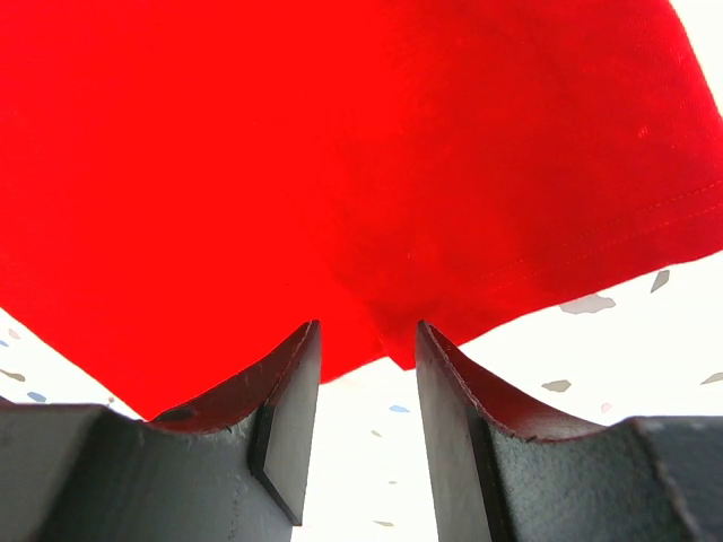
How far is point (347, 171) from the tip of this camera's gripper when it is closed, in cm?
5.7

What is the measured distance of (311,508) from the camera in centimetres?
32.1

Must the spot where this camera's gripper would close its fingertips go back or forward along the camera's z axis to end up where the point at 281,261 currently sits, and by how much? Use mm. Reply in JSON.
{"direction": "forward", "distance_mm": 39}

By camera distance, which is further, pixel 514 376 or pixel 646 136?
pixel 514 376

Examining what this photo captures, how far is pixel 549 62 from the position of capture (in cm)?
12.5

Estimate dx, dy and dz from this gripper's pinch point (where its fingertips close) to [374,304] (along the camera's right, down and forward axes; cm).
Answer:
(0.3, -0.7, 4.2)

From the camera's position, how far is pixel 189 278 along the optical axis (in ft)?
0.675

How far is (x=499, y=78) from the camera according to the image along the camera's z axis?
5.13 inches

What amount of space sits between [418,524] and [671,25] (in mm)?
304

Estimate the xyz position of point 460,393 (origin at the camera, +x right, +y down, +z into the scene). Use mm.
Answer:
(17, 22, 86)

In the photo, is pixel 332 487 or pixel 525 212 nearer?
pixel 525 212

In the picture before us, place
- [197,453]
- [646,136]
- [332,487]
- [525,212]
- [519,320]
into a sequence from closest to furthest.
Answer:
[197,453] → [646,136] → [525,212] → [519,320] → [332,487]

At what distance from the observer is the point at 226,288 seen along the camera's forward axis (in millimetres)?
204

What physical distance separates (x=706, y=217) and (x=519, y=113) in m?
0.069

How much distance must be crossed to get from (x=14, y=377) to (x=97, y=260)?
0.518 ft

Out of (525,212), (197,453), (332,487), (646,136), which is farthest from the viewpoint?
(332,487)

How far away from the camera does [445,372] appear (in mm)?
98

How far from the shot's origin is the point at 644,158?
0.135 meters

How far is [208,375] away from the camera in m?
0.247

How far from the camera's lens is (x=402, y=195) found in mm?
159

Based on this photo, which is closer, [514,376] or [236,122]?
[236,122]

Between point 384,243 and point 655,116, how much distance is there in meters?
0.096

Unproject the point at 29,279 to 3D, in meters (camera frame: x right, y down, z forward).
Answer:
(-0.178, 0.001, 0.230)

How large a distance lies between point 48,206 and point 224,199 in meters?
0.089

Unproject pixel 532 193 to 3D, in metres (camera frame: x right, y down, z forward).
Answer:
(0.055, -0.028, 0.149)

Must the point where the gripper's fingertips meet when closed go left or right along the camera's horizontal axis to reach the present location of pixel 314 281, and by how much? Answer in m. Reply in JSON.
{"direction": "left", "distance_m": 0.023}
